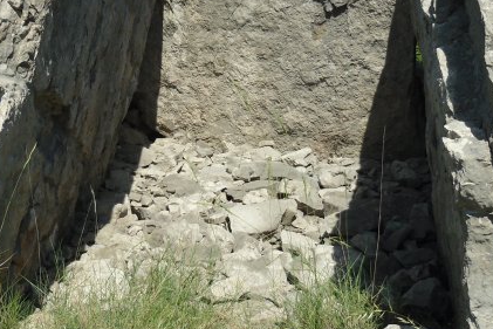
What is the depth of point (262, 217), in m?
4.570
